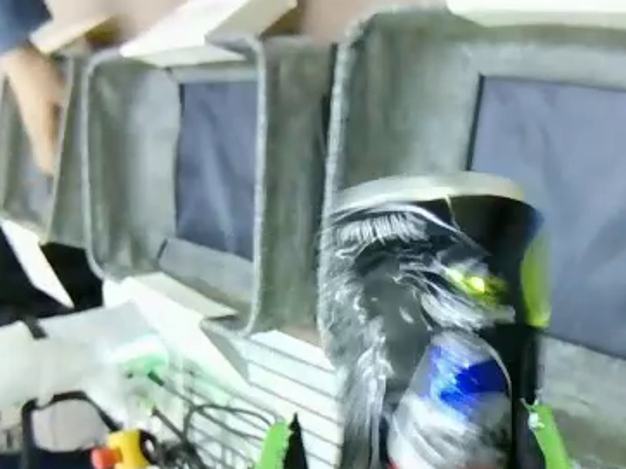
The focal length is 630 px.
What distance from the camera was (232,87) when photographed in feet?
1.899

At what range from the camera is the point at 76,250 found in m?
0.760

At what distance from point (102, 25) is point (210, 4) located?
31.8 cm

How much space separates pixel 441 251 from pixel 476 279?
0.010 metres

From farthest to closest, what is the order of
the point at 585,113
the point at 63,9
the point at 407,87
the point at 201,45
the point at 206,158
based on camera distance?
the point at 63,9 > the point at 206,158 > the point at 201,45 > the point at 407,87 > the point at 585,113

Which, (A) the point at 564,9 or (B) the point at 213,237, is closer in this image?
(A) the point at 564,9

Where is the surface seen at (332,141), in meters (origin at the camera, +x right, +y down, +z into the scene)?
(0.011, -0.056, 0.374)

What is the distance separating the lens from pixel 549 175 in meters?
0.374

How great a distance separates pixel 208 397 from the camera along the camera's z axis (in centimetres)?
86.4

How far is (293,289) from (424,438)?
1.060ft

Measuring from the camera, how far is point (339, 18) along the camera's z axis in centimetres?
49.5

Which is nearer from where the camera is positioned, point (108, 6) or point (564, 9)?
point (564, 9)

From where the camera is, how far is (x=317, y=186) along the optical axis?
45.3cm

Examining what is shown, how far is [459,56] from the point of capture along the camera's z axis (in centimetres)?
39.2

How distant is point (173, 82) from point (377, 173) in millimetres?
324

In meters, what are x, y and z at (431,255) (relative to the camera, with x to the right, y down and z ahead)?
(0.028, 0.005, 0.146)

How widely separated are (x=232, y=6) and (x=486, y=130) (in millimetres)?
227

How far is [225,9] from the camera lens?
485 millimetres

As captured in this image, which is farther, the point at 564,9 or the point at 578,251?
the point at 578,251

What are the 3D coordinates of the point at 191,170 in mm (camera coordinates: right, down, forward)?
(-125, -66, 634)

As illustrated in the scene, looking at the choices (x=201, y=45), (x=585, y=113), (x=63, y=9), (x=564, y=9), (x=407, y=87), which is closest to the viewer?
(x=564, y=9)

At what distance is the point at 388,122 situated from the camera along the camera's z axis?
39.6 centimetres

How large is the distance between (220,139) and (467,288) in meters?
0.482
